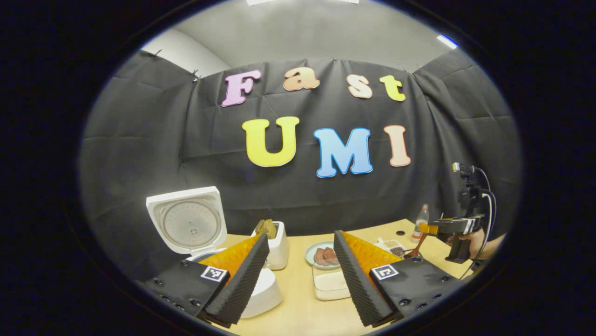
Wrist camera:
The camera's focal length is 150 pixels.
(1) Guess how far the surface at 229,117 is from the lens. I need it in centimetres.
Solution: 88.5 centimetres
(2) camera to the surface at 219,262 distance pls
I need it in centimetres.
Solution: 7.8 centimetres
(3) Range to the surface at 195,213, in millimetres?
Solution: 378 millimetres
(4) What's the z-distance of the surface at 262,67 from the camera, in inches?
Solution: 34.8 inches
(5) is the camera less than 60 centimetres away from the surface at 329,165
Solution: no
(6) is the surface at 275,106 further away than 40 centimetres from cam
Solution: yes
